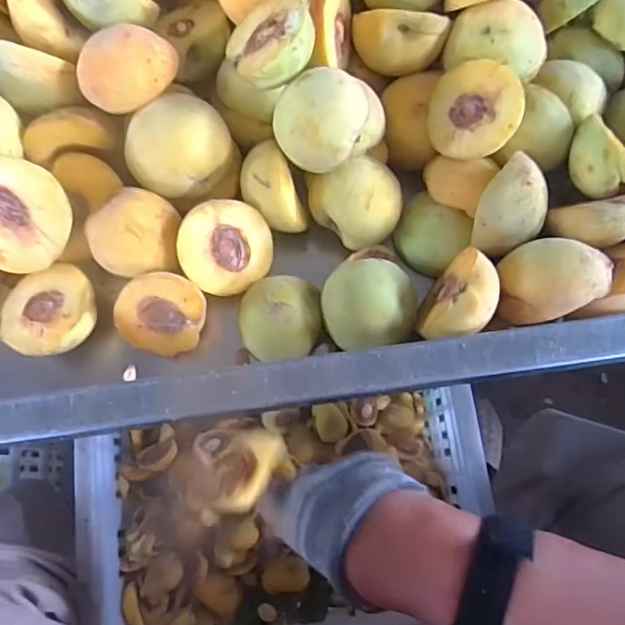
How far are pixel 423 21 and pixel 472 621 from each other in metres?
0.35

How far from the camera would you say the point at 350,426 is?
0.55 m

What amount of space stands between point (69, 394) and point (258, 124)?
21.3cm

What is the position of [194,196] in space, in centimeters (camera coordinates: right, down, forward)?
(-8.2, -8.1, 37.1)

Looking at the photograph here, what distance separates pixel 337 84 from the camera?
1.042 feet

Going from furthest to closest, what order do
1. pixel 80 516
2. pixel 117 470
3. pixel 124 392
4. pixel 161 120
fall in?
pixel 117 470 → pixel 80 516 → pixel 161 120 → pixel 124 392

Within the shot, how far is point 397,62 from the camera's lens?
36.7 centimetres

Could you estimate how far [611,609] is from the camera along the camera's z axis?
242 mm

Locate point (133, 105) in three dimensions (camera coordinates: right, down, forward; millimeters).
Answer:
(-114, -132, 339)

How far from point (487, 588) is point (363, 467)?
0.09m

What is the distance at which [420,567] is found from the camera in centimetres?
27.3

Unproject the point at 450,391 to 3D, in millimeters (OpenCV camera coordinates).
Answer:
(128, 73, 492)

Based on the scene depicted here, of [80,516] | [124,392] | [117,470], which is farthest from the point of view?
[117,470]

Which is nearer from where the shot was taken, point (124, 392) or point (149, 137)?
point (124, 392)

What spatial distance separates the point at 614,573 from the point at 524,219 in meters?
0.20

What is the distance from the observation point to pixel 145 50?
33.2 centimetres

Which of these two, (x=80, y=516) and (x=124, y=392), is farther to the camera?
(x=80, y=516)

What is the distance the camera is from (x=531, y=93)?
352 millimetres

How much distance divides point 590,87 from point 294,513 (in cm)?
34.6

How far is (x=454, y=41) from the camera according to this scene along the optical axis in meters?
0.36

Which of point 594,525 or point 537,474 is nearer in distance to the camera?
point 594,525

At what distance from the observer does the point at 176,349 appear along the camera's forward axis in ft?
1.16

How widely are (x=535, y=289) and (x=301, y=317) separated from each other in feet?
0.48
